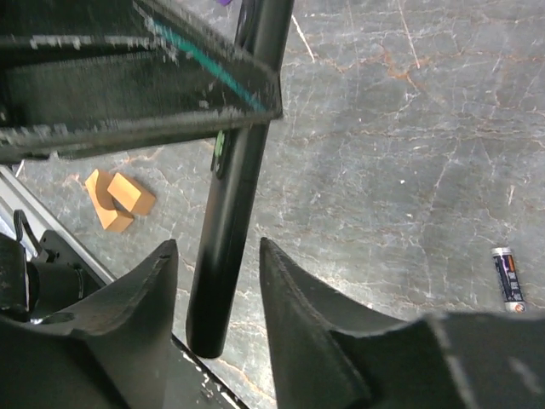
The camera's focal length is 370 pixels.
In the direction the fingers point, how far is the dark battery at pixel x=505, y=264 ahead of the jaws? 1.3 inches from the fingertips.
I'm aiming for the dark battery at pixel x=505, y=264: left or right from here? Right, no doubt.
